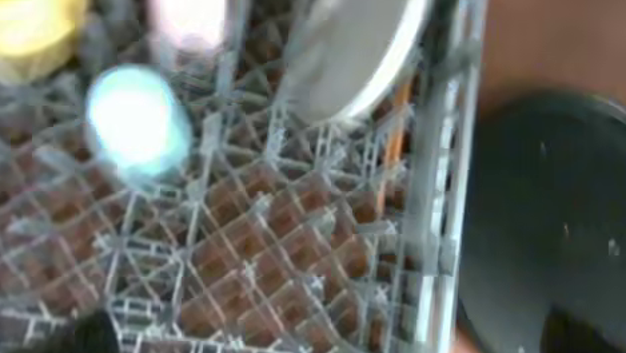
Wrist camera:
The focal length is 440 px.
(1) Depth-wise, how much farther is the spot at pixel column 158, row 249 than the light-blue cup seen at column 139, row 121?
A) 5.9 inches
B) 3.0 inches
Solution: B
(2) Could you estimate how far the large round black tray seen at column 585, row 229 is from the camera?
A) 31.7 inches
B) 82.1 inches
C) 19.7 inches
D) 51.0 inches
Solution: C
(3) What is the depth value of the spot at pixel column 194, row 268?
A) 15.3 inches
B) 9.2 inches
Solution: A
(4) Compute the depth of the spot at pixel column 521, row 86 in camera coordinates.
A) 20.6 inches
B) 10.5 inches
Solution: A
